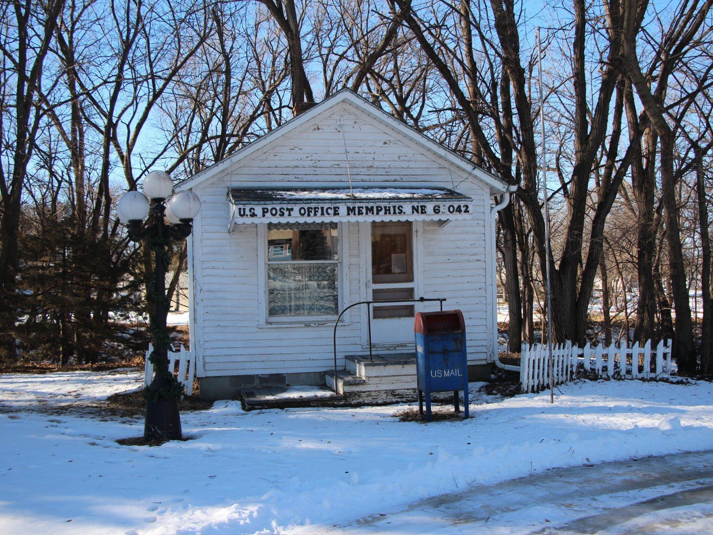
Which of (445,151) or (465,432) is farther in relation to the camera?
(445,151)

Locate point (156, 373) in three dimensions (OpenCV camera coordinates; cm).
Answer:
(-234, 124, 716)

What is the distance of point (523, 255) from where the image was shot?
1914 centimetres

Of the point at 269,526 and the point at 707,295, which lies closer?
the point at 269,526

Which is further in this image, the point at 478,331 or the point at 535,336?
the point at 535,336

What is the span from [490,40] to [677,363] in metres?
8.50

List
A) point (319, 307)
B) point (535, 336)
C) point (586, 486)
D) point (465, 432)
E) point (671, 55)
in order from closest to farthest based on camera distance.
1. point (586, 486)
2. point (465, 432)
3. point (319, 307)
4. point (671, 55)
5. point (535, 336)

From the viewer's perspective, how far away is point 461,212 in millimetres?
9870

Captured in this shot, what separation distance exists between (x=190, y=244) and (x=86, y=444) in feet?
14.1

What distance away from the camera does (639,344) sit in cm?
1659

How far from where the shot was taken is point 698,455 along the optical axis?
6.78m

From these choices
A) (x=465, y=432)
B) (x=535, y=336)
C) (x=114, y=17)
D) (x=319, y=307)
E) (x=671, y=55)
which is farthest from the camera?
(x=535, y=336)

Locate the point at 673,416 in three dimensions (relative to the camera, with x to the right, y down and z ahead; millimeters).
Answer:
(4172, 1956, 8035)

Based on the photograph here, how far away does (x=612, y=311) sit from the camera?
115ft

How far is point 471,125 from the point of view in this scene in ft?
45.2

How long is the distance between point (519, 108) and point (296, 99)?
8022mm

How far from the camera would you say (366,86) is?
71.6 feet

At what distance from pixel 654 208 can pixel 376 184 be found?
10.1 m

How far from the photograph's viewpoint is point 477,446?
6.71m

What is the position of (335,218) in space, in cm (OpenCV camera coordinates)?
(-33, -76, 962)

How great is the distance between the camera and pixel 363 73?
61.0 feet

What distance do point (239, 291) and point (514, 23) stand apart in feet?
26.4

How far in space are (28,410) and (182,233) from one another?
4328mm
